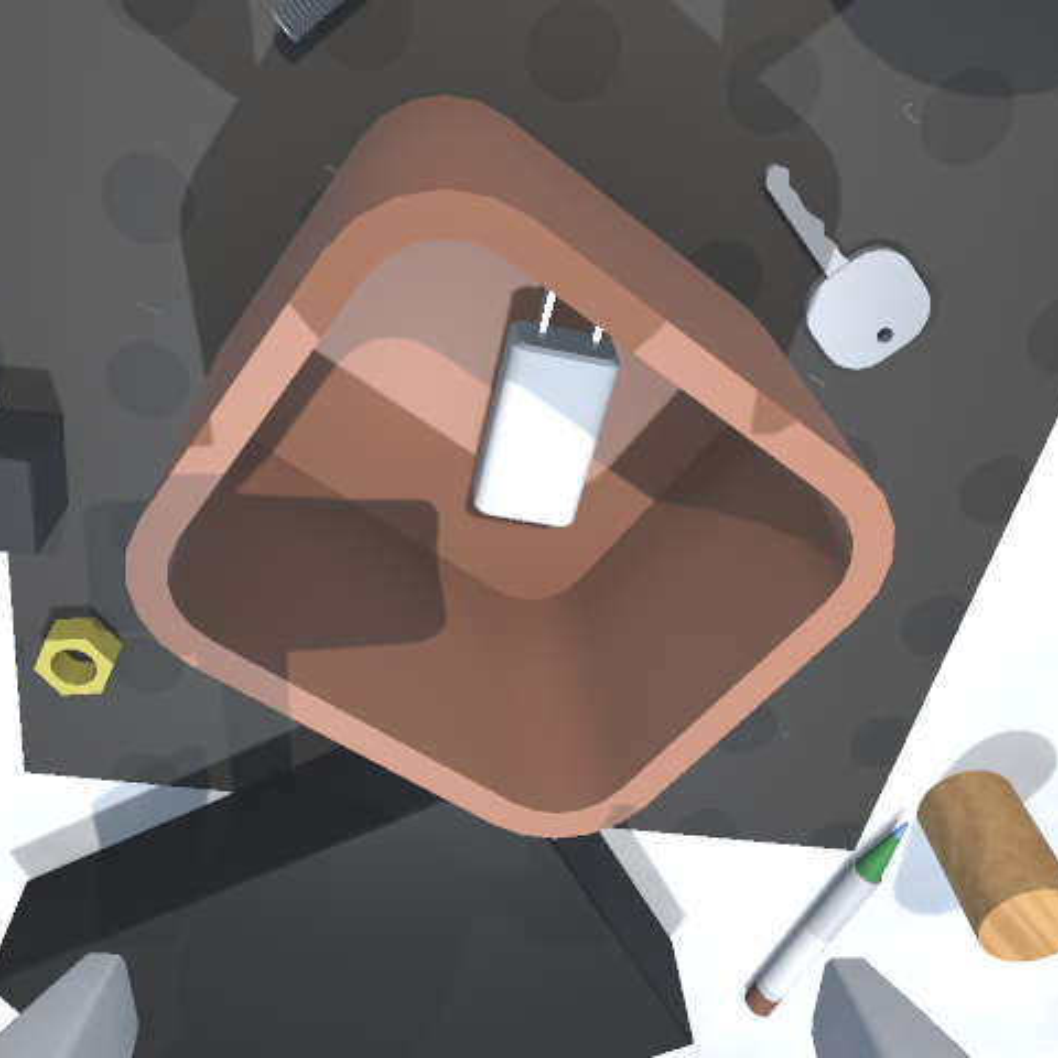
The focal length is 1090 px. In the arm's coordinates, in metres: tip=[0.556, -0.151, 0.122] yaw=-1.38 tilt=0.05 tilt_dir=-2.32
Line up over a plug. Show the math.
Plug: pixel (545, 419)
Spot straight below the gripper: (458, 424)
Gap right in the picture: about 0.020 m
Gap up in the picture: about 0.009 m
Picture right, in the arm's axes = (cos(yaw), sin(yaw)) = (cos(-1.38), sin(-1.38)) = (0.190, -0.982)
Picture up, in the arm's axes = (-sin(yaw), cos(yaw)) = (0.982, 0.190)
Move = gap right * picture right + gap up * picture up = 0.020 * (0.190, -0.982) + 0.009 * (0.982, 0.190) = (0.013, -0.018) m
Target = tip + move = (0.556, -0.151) + (0.013, -0.018) = (0.569, -0.169) m
Length of the move = sqrt(0.013^2 + (-0.018)^2) = 0.022 m
Lined up already (within 0.02 m)? 0.022 >= 0.02, so no
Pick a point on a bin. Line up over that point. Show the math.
Bin: pixel (450, 596)
Spot straight below the gripper: (458, 424)
Gap right in the picture: about -0.002 m
Gap up in the picture: about -0.041 m
Picture right, in the arm's axes = (cos(yaw), sin(yaw)) = (cos(-1.38), sin(-1.38)) = (0.190, -0.982)
Picture up, in the arm's axes = (-sin(yaw), cos(yaw)) = (0.982, 0.190)
Move = gap right * picture right + gap up * picture up = -0.002 * (0.190, -0.982) + (-0.041) * (0.982, 0.190) = (-0.041, -0.006) m
Target = tip + move = (0.556, -0.151) + (-0.041, -0.006) = (0.515, -0.157) m
Length of the move = sqrt((-0.041)^2 + (-0.006)^2) = 0.041 m
Lined up already (within 0.02 m)? 0.041 >= 0.02, so no
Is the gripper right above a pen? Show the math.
Pen: pixel (821, 926)
Spot straight below the gripper: (458, 424)
Gap right in the picture: about 0.123 m
Gap up in the picture: about -0.187 m
Picture right, in the arm's axes = (cos(yaw), sin(yaw)) = (cos(-1.38), sin(-1.38)) = (0.190, -0.982)
Picture up, in the arm's axes = (-sin(yaw), cos(yaw)) = (0.982, 0.190)
Move = gap right * picture right + gap up * picture up = 0.123 * (0.190, -0.982) + (-0.187) * (0.982, 0.190) = (-0.160, -0.156) m
Target = tip + move = (0.556, -0.151) + (-0.160, -0.156) = (0.396, -0.307) m
Length of the move = sqrt((-0.160)^2 + (-0.156)^2) = 0.223 m
Lined up (within 0.02 m)? 0.223 >= 0.02, so no
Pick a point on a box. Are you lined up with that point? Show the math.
Box: pixel (355, 931)
Spot straight below the gripper: (458, 424)
Gap right in the picture: about -0.031 m
Gap up in the picture: about -0.145 m
Picture right, in the arm's axes = (cos(yaw), sin(yaw)) = (cos(-1.38), sin(-1.38)) = (0.190, -0.982)
Picture up, in the arm's axes = (-sin(yaw), cos(yaw)) = (0.982, 0.190)
Move = gap right * picture right + gap up * picture up = -0.031 * (0.190, -0.982) + (-0.145) * (0.982, 0.190) = (-0.148, 0.003) m
Target = tip + move = (0.556, -0.151) + (-0.148, 0.003) = (0.408, -0.148) m
Length of the move = sqrt((-0.148)^2 + 0.003^2) = 0.148 m
Lined up (within 0.02 m)? 0.148 >= 0.02, so no
